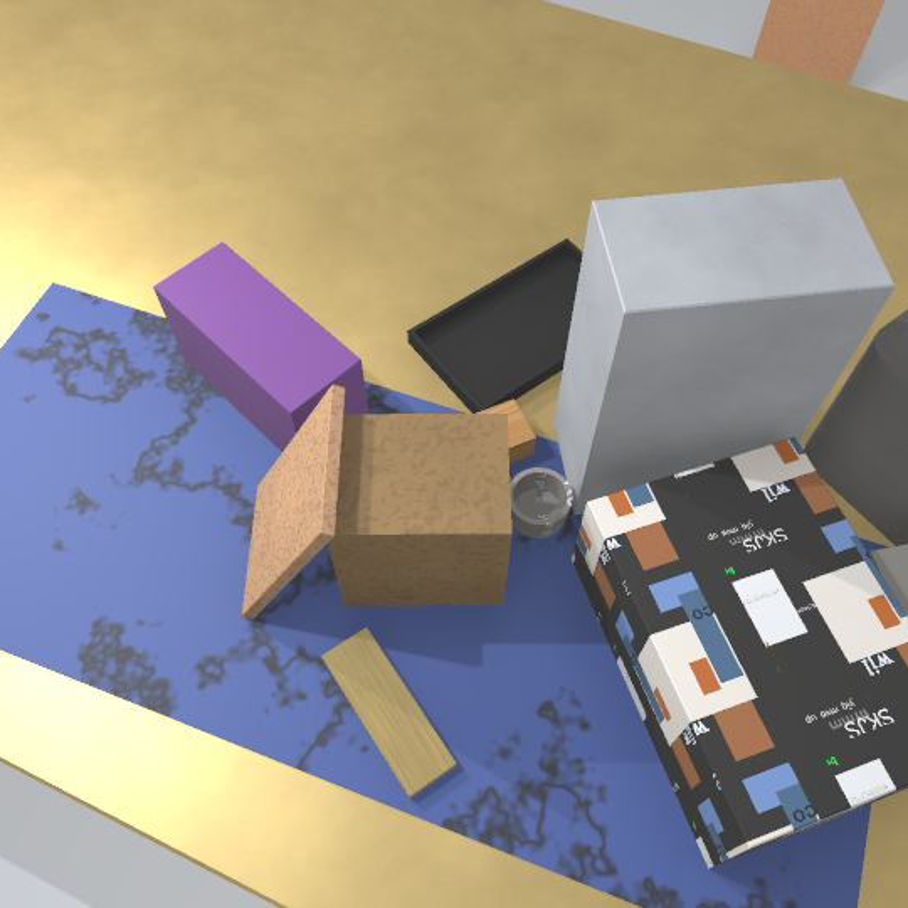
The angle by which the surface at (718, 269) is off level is 0°.
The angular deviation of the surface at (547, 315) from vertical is 90°.
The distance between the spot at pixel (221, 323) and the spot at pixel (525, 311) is 21.1 cm.
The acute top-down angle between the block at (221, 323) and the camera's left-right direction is 45°.
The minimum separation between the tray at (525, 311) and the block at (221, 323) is 5.9 cm.
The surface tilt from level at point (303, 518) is 62°.
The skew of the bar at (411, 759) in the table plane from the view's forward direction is 34°.
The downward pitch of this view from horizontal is 59°.
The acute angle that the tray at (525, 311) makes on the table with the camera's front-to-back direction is 53°.
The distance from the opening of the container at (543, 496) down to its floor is 1.8 cm.
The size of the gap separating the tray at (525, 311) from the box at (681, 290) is 2.9 cm.
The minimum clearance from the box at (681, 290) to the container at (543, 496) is 0.3 cm.
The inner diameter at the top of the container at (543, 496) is 3.2 cm.
